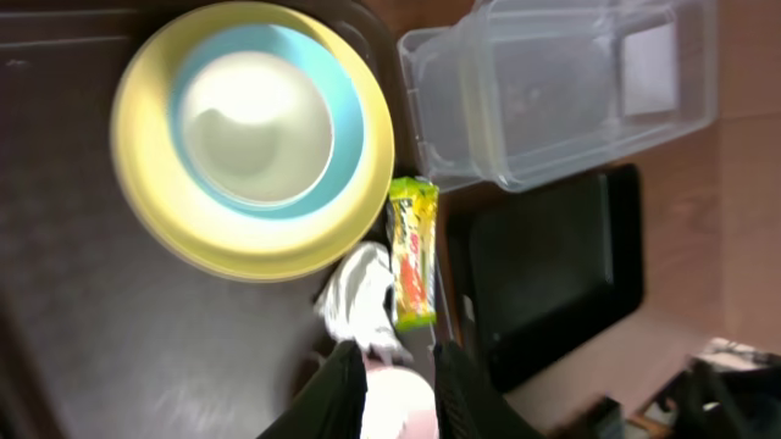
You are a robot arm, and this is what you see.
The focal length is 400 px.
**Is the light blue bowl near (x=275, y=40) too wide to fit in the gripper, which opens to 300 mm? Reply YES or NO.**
NO

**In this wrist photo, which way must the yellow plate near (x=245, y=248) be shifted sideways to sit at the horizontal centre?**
Right

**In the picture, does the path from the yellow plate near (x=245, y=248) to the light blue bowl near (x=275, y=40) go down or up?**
Up

